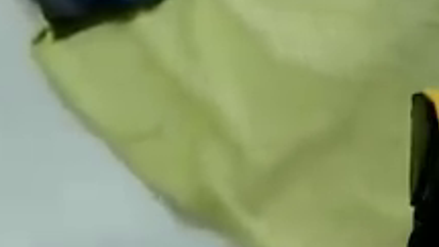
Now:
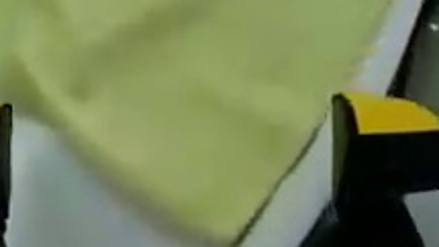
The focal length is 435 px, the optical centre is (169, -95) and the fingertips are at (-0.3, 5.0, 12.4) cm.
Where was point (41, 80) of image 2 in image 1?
[227, 202]
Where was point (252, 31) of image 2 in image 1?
[384, 153]
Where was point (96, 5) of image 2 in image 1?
[264, 136]
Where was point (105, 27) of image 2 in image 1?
[271, 154]
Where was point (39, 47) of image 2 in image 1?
[223, 175]
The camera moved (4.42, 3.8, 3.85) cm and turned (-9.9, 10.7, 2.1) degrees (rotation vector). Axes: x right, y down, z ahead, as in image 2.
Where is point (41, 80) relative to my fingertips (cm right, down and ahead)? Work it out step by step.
In image 1: (227, 202)
Lens distortion: too large to triangulate
Estimated depth ≈ 15.0 cm
Right of the camera ≈ -4.8 cm
Down from the camera ≈ 6.6 cm
From the fingertips = (right, down, depth) - fingertips = (-4.8, 6.6, 15.0) - (-0.3, 5.0, 12.4) = (-4.5, 1.6, 2.6) cm
Between the fingers? no
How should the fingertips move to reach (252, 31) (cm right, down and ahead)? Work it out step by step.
In image 1: (384, 153)
Lens distortion: too large to triangulate
Estimated depth ≈ 18.0 cm
Right of the camera ≈ 3.6 cm
Down from the camera ≈ 5.4 cm
From the fingertips = (right, down, depth) - fingertips = (3.6, 5.4, 18.0) - (-0.3, 5.0, 12.4) = (3.9, 0.4, 5.6) cm
Between the fingers? no
